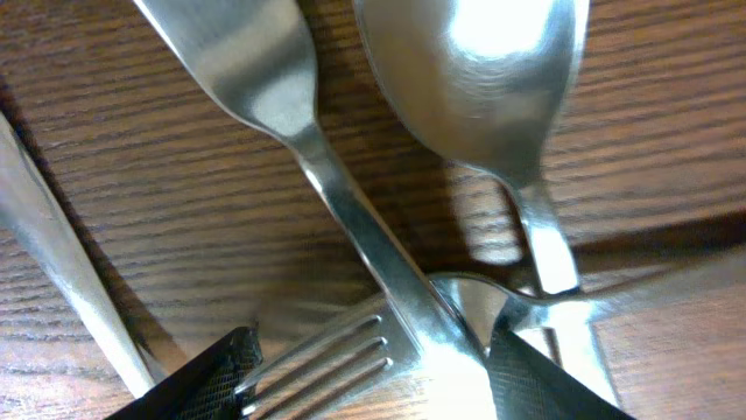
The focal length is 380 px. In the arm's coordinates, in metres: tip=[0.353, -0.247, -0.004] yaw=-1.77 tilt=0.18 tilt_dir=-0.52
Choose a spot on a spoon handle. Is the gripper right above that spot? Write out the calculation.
Spoon handle: pixel (576, 342)
Where the gripper would land: (368, 344)
Offset right in the picture ≈ 0.056 m
Offset up in the picture ≈ -0.002 m
Picture right, in the arm's axes = (cos(yaw), sin(yaw)) = (cos(-1.77), sin(-1.77)) = (-0.198, -0.980)
Picture up, in the arm's axes = (-sin(yaw), cos(yaw)) = (0.980, -0.198)
Move = offset right × picture right + offset up × picture up = 0.056 × (-0.198, -0.980) + (-0.002) × (0.980, -0.198) = (-0.013, -0.054) m
New position = tip + move = (0.353, -0.247) + (-0.013, -0.054) = (0.340, -0.301) m
Length of the move = √((-0.013)² + (-0.054)²) = 0.056 m
Lined up (within 0.02 m)? 0.056 ≥ 0.02, so no
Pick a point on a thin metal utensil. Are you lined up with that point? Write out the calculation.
Thin metal utensil: pixel (32, 216)
Where the gripper would land: (368, 344)
Offset right in the picture ≈ -0.079 m
Offset up in the picture ≈ 0.034 m
Picture right, in the arm's axes = (cos(yaw), sin(yaw)) = (cos(-1.77), sin(-1.77)) = (-0.198, -0.980)
Picture up, in the arm's axes = (-sin(yaw), cos(yaw)) = (0.980, -0.198)
Move = offset right × picture right + offset up × picture up = -0.079 × (-0.198, -0.980) + 0.034 × (0.980, -0.198) = (0.049, 0.071) m
New position = tip + move = (0.353, -0.247) + (0.049, 0.071) = (0.402, -0.176) m
Length of the move = √(0.049² + 0.071²) = 0.086 m
Lined up (within 0.02 m)? 0.086 ≥ 0.02, so no
